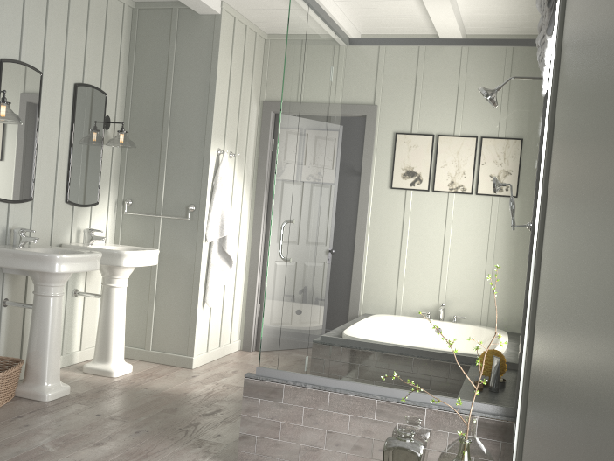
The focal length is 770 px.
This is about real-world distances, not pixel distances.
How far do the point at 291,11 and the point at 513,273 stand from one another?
1.58m

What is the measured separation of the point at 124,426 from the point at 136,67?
2.96m

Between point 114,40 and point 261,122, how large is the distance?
5.02ft

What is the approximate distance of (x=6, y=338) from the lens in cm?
479

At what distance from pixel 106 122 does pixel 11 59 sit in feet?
3.85

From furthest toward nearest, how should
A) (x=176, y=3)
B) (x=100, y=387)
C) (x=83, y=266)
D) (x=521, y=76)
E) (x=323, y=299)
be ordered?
1. (x=176, y=3)
2. (x=100, y=387)
3. (x=83, y=266)
4. (x=323, y=299)
5. (x=521, y=76)

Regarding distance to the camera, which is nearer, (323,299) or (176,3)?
(323,299)

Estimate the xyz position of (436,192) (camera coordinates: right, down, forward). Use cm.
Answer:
(57, -17, 350)

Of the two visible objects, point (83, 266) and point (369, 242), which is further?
point (83, 266)

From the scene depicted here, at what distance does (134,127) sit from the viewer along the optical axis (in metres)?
5.97

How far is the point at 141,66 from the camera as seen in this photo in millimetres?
5950

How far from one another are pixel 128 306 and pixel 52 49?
2066mm

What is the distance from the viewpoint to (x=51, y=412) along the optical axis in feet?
14.1

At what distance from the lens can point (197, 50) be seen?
19.1 feet

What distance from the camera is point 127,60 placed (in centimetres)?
596

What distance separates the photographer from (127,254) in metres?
5.13

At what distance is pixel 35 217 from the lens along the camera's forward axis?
4950mm

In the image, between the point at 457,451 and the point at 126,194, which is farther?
the point at 126,194

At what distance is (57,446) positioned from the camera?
374 centimetres

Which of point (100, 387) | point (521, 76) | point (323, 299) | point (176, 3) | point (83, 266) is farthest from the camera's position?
point (176, 3)

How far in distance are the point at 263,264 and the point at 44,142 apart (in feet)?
8.00

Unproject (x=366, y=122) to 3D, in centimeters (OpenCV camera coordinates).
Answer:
(27, -49, 359)

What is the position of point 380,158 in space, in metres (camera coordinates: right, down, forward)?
(0.33, -0.33, 3.57)
